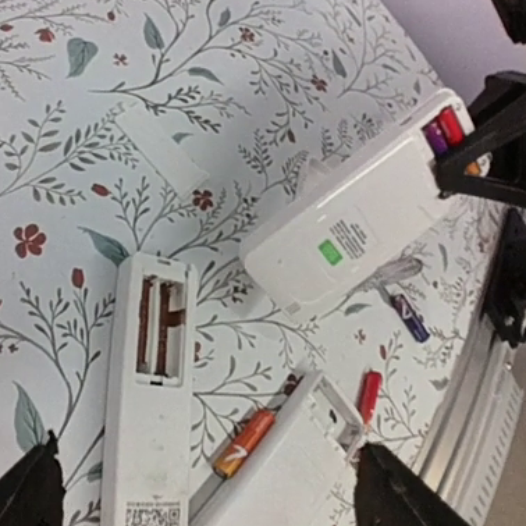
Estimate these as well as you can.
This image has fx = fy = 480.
Input: Fingertips to the red battery at column 370, row 388, what's the distance? (Unit: m) Number only.
Output: 0.224
Input: In which direction and by how much should the end effector translate sideways to align with the orange battery at column 253, row 433? (Unit: m) Number only. Use signs: + is right.
Output: +0.023
Input: what's the forward distance to the orange battery at column 253, row 433 from the fingertips along the tool axis
(Unit: m) Number only.
Output: 0.099
